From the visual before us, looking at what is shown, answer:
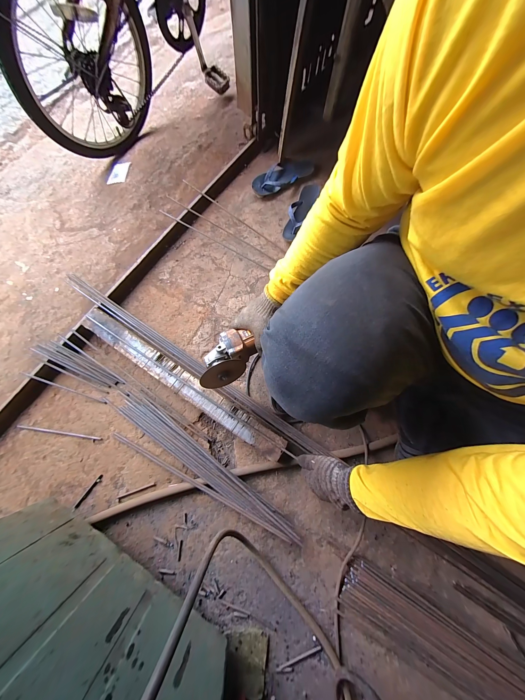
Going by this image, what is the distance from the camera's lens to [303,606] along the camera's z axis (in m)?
0.503

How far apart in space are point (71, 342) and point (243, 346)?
19.68 inches

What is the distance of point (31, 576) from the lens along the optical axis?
1.163 feet

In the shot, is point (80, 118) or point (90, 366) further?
point (80, 118)

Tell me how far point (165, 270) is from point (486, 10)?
0.734 m

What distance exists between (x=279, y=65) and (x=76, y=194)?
0.845 metres

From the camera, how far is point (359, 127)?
0.225m

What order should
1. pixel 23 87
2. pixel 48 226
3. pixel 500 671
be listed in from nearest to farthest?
pixel 500 671, pixel 23 87, pixel 48 226

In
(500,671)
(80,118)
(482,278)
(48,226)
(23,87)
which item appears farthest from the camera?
(80,118)

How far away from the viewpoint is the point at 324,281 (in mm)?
237

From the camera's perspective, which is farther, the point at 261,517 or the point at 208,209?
the point at 208,209

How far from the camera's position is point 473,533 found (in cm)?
23.6

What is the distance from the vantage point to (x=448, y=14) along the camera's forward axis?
0.381 ft

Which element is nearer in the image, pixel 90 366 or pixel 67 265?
pixel 90 366

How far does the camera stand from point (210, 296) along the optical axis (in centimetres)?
68.9

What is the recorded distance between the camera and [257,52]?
25.16 inches

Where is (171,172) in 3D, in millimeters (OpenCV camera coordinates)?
(-331, -648, 832)

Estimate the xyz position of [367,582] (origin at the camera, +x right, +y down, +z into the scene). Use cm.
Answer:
(23.0, 51.2, 50.2)

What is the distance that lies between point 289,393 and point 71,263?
0.897m

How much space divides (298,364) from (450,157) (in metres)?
0.172

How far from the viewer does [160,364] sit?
58.8 cm

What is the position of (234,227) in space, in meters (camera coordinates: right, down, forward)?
(-0.094, -0.406, 0.754)

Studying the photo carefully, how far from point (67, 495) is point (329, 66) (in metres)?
1.683
